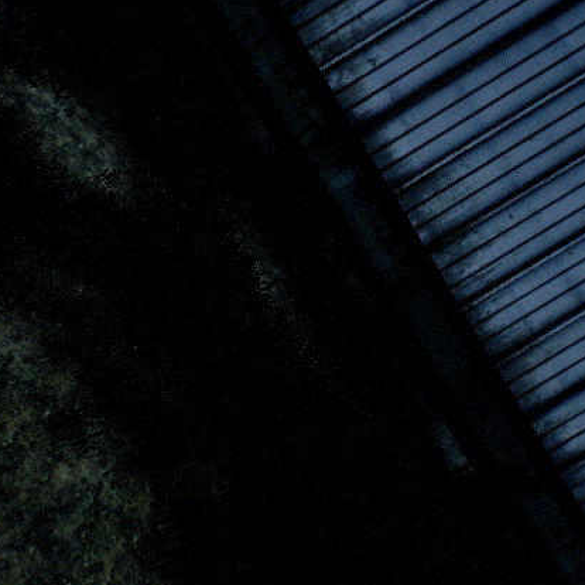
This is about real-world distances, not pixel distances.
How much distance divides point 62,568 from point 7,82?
3.96 metres

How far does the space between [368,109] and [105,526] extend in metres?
8.26

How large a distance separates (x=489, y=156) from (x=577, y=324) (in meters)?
4.12

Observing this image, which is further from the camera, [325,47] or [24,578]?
[325,47]

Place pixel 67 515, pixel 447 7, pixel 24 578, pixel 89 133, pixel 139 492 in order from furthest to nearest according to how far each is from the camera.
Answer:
pixel 447 7
pixel 89 133
pixel 139 492
pixel 67 515
pixel 24 578

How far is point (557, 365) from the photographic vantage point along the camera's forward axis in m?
9.73

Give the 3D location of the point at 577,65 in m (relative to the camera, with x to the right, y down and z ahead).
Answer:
(5.91, -4.71, 8.55)

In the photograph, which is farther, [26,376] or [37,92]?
[37,92]

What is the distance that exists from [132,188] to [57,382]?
241 centimetres

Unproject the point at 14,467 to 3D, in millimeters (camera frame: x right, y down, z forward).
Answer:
(-1549, 955, 2776)

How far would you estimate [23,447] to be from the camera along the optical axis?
2.86m

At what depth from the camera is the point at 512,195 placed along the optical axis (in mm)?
9090

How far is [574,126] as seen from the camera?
8.78 m

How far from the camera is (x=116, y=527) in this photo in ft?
10.3

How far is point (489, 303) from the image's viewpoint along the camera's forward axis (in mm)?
9527

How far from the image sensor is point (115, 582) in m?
2.98

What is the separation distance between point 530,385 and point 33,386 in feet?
31.9

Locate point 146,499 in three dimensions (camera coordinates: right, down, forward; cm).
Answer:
(-101, 142, 343)

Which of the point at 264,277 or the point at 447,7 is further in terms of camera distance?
the point at 447,7

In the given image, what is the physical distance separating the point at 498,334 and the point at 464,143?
13.6ft

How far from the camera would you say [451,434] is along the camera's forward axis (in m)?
10.0

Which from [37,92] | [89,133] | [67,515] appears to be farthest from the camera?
[89,133]

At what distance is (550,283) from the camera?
9406mm
